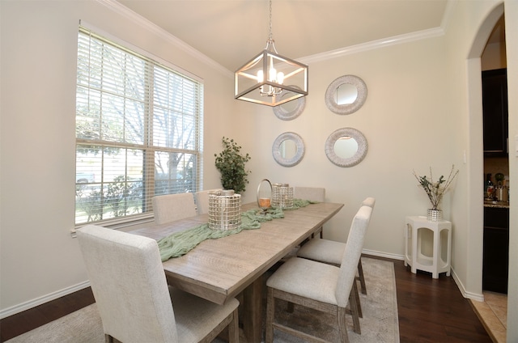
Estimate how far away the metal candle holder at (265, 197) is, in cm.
208.8
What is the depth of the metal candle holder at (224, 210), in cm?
152.3
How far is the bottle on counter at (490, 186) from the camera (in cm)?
247.5
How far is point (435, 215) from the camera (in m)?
2.574
